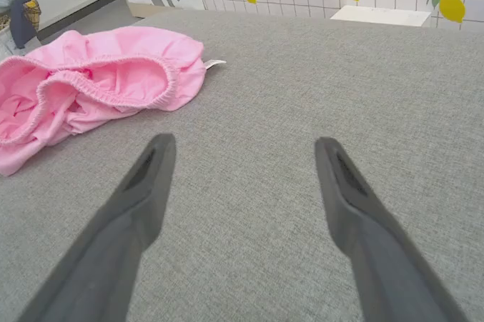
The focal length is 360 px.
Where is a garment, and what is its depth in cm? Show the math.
Position in the image: (100, 76)
Opposite edges: (62, 35), (98, 125)
Size in pixels = sqrt((98 - 62)**2 + (125 - 35)**2) = 97 px
Actual size ~ 9.7 cm
Depth = focal length * actual size / size in pixels = 360 * 9.7 / 97 = 36.0 cm
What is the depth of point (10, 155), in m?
0.313
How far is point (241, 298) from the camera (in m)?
0.181
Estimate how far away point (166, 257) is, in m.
0.211
